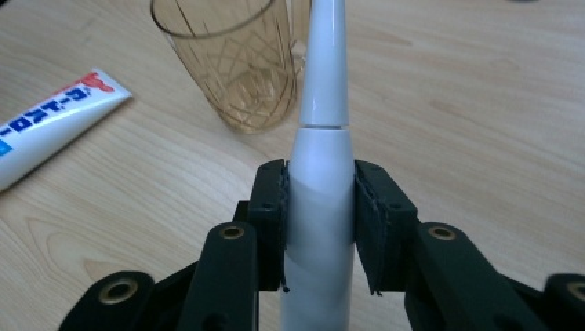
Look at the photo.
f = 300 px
Tell me the distance from the viewpoint to the surface at (153,236). I need it in mm.
219 mm.
how much further is the surface at (131,232) than the surface at (261,175) from the cam
I need it in mm.
129 mm.
Find the depth of the surface at (108,184). I need it in mm.
244 mm.
Is the gap between the camera and the surface at (124,137) smaller than 200 mm? Yes or no?
No.
How far away does the surface at (210,259) sit from the point where this was shot, in mm?
61 mm.
dist the surface at (153,236) to the surface at (124,137), in mm?
99 mm.
